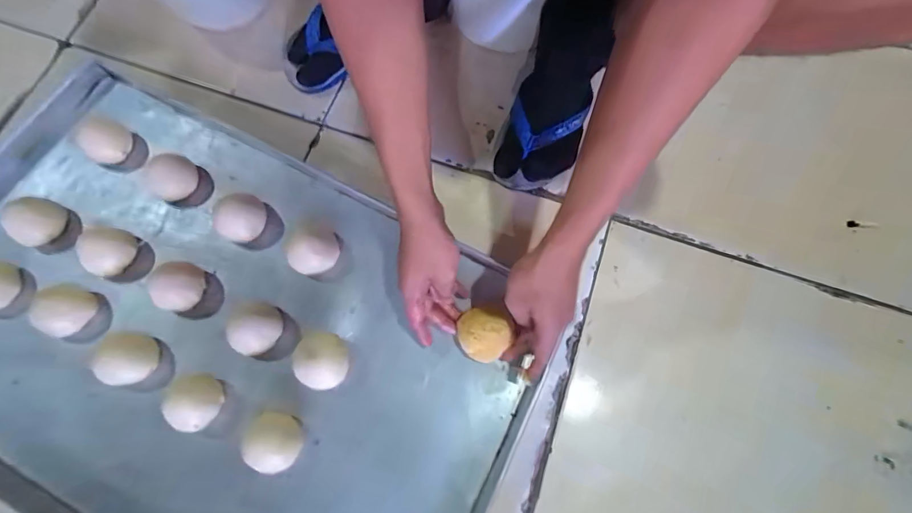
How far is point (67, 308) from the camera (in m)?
0.464
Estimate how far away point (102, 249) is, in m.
0.481
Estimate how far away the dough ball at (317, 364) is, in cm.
46.3
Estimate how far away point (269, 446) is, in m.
0.423
